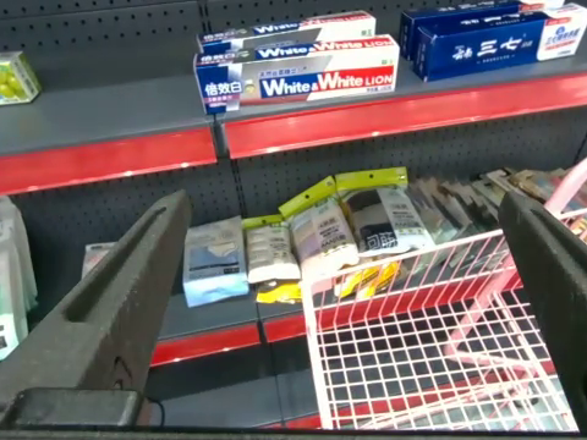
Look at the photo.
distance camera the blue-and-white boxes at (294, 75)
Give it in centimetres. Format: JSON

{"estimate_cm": 44.2}

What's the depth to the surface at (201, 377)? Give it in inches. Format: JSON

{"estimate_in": 43.7}

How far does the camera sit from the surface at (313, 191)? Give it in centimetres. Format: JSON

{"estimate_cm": 88.9}

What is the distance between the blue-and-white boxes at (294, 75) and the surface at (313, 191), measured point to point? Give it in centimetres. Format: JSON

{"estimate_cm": 46.0}

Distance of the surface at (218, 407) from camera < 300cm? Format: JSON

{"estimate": true}

